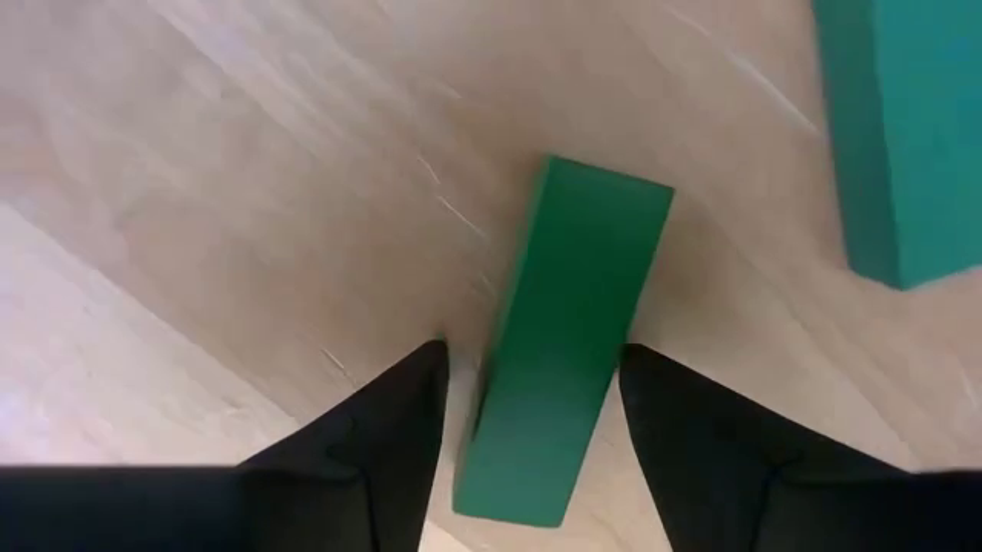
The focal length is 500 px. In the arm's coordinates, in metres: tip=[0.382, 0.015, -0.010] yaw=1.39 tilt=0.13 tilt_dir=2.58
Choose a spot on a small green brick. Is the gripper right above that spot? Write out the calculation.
Small green brick: at (573, 331)
Where the gripper would land: (540, 367)
Gap right in the image ≈ 0.005 m
Gap up in the image ≈ 0.011 m
Image right, in the arm's axes = (cos(yaw), sin(yaw)) = (cos(1.39), sin(1.39)) = (0.180, 0.984)
Image up, in the arm's axes = (-sin(yaw), cos(yaw)) = (-0.984, 0.180)
Move = gap right × image right + gap up × image up = 0.005 × (0.180, 0.984) + 0.011 × (-0.984, 0.180) = (-0.010, 0.007) m
Goal = tip + move = (0.382, 0.015) + (-0.010, 0.007) = (0.372, 0.022) m
Distance to move = √((-0.010)² + 0.007²) = 0.012 m
Lined up (within 0.02 m)? 0.012 < 0.02, so yes
